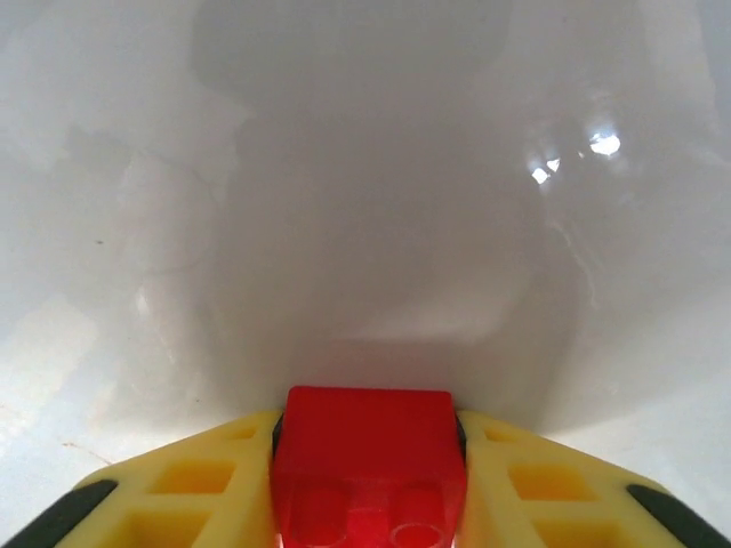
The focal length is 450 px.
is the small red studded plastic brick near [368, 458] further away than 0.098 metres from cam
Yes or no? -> no
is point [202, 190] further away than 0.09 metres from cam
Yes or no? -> no
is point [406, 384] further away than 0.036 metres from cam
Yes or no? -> yes
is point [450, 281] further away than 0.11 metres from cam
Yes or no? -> no
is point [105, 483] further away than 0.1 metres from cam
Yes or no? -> no
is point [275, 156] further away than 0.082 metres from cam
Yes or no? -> no
